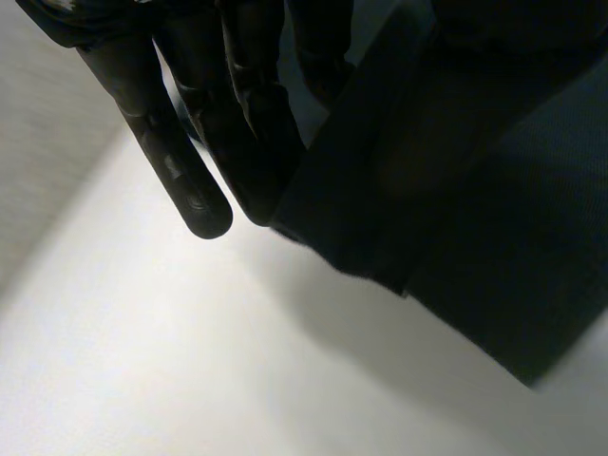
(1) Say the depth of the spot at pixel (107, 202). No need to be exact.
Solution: 53 centimeters
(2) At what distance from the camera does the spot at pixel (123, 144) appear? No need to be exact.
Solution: 59 centimeters
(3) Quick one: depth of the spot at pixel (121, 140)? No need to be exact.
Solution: 60 centimeters
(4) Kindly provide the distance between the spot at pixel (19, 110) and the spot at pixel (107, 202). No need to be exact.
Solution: 18 centimeters
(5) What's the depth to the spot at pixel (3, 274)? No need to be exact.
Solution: 57 centimeters
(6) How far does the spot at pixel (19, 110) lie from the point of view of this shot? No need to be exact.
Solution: 52 centimeters
